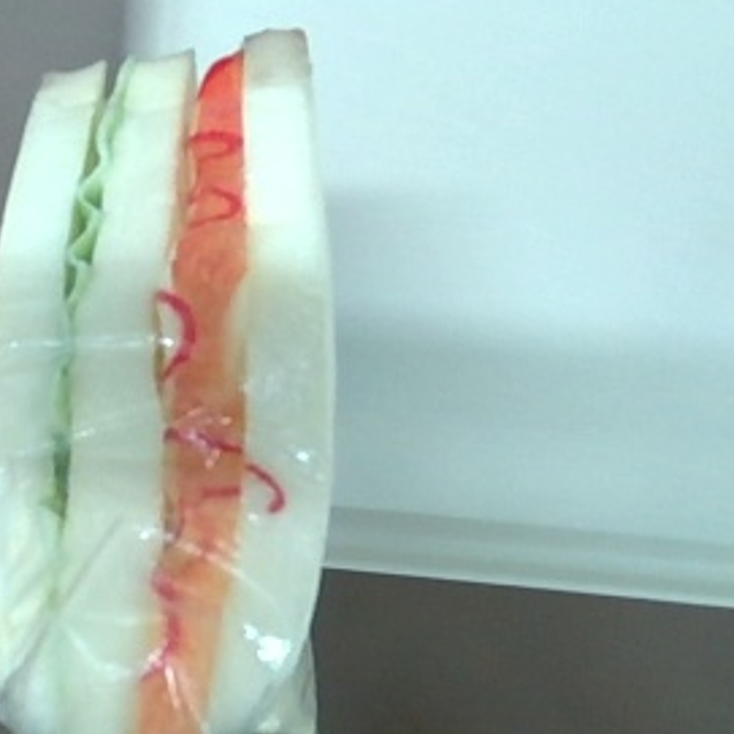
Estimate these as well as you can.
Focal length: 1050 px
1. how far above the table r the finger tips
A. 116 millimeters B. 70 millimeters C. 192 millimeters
C.
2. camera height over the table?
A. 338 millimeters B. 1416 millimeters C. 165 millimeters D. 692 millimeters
A.
